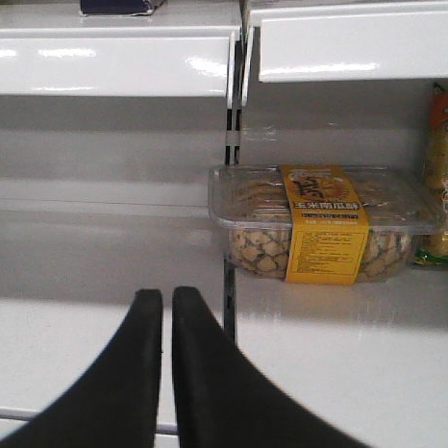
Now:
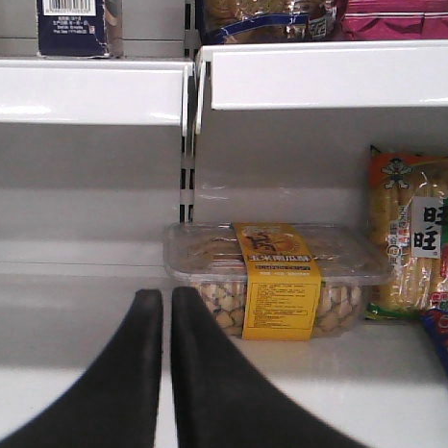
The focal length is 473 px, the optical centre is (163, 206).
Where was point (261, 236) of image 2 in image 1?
[309, 181]
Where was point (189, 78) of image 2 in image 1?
[236, 43]
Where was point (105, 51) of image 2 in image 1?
[148, 8]
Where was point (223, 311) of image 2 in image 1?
[267, 256]
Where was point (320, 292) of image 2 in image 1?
[367, 240]
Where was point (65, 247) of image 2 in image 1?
[112, 188]
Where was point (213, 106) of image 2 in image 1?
[261, 78]
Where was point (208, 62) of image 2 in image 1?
[256, 27]
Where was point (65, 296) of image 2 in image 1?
[114, 235]
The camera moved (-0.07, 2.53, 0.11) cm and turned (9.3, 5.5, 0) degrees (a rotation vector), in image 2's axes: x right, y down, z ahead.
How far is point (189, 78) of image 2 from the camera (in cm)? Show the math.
Same point in image 1: (236, 43)
Lens distortion: small
With the camera's turn undone = (236, 43) rotated by (-9.3, -5.5, 0) degrees = (188, 126)
Disparity in y = 126 - 78 = 48 px
Pixels from centre = 126 - 206 = -80 px
Depth = (focal length * move down - pixels from centre * move ahead) / disparity = (473 * 2.53 - (-80) * 0.11) / 48 = (1196.69 - (-8.8)) / 48 = 1205.49 / 48 = 25.1 cm
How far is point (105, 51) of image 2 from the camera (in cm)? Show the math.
Same point in image 1: (148, 8)
Lens distortion: small
With the camera's turn undone = (148, 8) rotated by (-9.3, -5.5, 0) degrees = (104, 92)
Disparity in y = 92 - 51 = 41 px
Pixels from centre = 92 - 206 = -114 px
Depth = (focal length * move down - pixels from centre * move ahead) / disparity = (473 * 2.53 - (-114) * 0.11) / 41 = (1196.69 - (-12.54)) / 41 = 1209.23 / 41 = 29.5 cm
